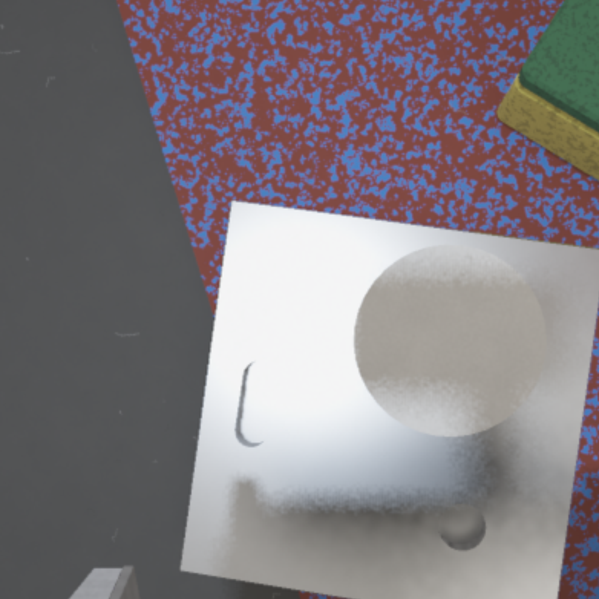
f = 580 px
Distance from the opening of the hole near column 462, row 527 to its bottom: 0.5 centimetres
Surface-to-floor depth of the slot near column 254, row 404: 0.6 centimetres
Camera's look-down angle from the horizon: 82 deg
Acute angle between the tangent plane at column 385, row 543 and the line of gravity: 90 deg
